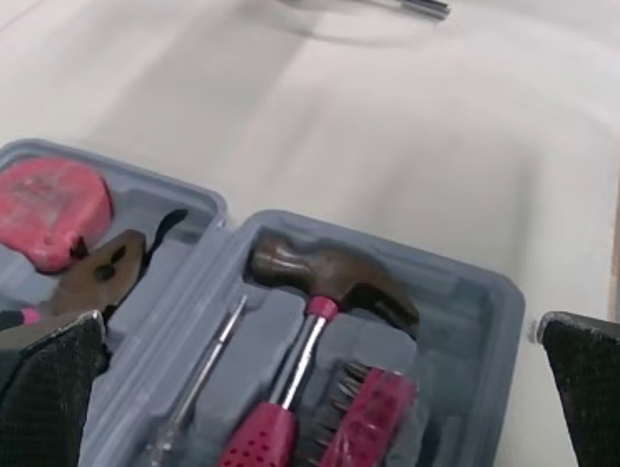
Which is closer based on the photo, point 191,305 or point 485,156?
point 191,305

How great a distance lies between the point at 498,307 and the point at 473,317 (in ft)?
0.03

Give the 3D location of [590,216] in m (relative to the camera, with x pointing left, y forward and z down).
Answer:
(-0.136, 0.332, -0.008)

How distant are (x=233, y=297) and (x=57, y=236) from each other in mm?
79

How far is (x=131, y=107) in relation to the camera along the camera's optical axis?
37.3 centimetres

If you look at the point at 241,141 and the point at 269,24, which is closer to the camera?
the point at 241,141

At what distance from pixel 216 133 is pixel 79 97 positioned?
88 mm

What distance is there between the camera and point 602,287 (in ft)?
0.97

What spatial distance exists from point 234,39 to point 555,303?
0.870 feet

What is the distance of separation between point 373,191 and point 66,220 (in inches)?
5.83

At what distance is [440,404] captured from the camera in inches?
9.22

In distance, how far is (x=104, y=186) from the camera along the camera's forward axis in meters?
0.29

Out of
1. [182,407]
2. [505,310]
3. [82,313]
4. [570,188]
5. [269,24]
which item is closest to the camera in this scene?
[82,313]

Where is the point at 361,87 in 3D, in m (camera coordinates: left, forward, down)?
(-0.030, 0.403, -0.086)

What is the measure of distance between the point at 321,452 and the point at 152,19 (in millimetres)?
341

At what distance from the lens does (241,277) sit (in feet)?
0.88

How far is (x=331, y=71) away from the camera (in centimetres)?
41.3

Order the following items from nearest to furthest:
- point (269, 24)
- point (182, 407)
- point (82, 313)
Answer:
point (82, 313) < point (182, 407) < point (269, 24)

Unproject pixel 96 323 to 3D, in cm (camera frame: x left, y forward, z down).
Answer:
(3.2, 9.6, 1.3)

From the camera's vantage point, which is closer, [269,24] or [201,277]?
[201,277]

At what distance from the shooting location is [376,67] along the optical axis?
42.0cm

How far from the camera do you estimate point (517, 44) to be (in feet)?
1.49

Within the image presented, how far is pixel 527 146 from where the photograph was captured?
37.2 cm
